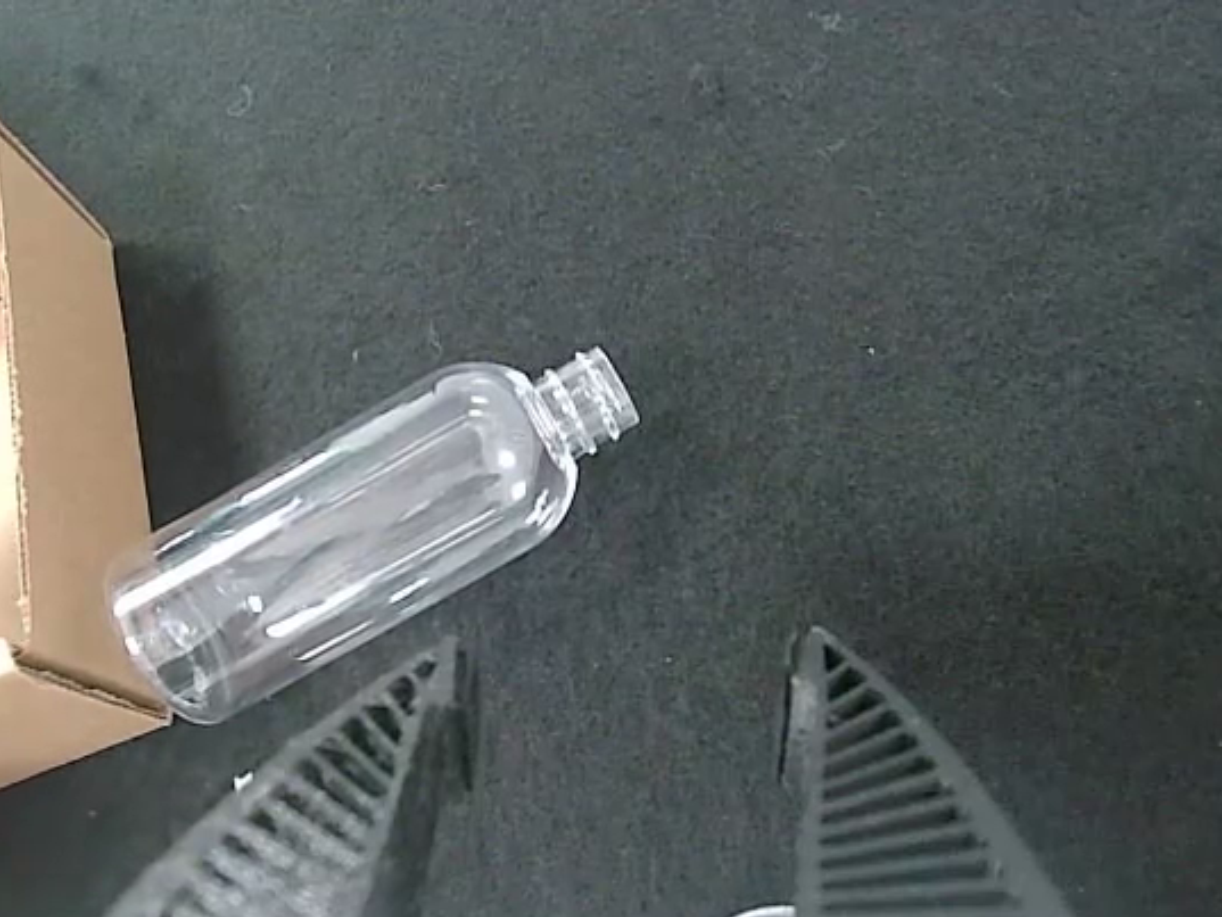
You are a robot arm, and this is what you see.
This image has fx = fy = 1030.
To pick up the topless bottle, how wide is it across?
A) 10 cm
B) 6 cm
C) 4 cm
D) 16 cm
C) 4 cm
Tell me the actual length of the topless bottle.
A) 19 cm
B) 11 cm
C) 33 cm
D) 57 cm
B) 11 cm
